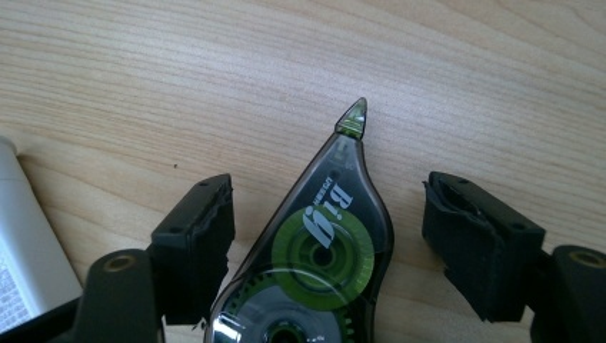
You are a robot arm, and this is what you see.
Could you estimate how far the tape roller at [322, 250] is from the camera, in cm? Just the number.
9.2
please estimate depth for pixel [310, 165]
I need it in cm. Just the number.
10.0
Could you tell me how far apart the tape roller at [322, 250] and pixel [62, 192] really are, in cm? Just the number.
10.2
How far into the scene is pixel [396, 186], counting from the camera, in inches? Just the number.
4.3
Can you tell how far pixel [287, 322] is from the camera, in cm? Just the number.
8.8
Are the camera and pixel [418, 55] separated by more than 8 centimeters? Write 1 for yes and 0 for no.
1
